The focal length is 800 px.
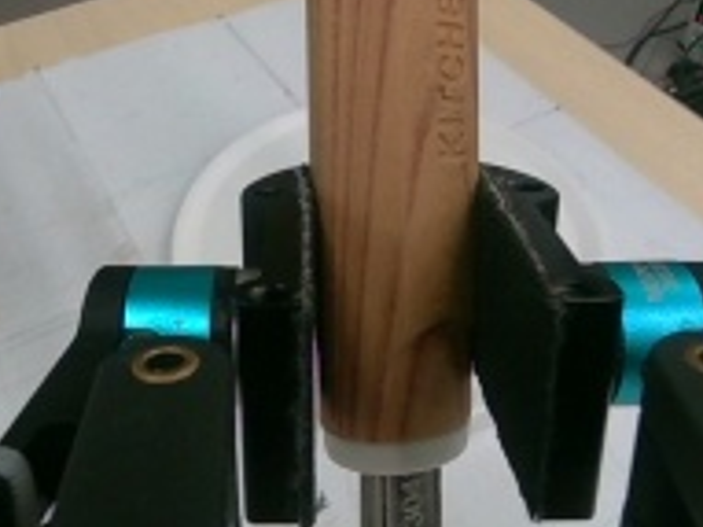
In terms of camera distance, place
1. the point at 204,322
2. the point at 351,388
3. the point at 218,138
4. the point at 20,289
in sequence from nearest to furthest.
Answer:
the point at 204,322, the point at 351,388, the point at 20,289, the point at 218,138

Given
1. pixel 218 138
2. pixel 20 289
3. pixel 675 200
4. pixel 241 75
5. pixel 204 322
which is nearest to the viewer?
pixel 204 322

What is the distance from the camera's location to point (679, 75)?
153.7cm

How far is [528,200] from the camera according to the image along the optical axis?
9.3 centimetres

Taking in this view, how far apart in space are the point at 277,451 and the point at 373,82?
0.04 metres

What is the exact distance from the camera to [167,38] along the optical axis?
1.699 ft

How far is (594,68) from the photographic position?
1.730 feet

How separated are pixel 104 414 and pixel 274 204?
40mm

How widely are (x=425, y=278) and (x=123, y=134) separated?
0.39m

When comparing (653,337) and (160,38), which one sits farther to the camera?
(160,38)

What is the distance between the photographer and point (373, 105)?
0.09 metres

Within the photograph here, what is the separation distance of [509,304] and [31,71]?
478 millimetres

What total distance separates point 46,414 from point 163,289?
17 mm

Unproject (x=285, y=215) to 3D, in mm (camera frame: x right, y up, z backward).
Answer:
(-8, 6, -91)

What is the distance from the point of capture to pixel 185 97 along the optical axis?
0.48m

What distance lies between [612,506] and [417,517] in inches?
9.34

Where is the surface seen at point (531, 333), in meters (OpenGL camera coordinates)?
(0.018, -0.007, -0.081)

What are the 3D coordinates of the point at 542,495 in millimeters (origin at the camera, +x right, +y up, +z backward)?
(19, -23, -83)

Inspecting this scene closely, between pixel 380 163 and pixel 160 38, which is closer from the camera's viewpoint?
pixel 380 163

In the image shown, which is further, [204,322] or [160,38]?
[160,38]

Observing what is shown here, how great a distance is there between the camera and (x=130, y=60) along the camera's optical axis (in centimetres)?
50.1

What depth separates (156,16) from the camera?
565mm

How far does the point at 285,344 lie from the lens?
7.6cm
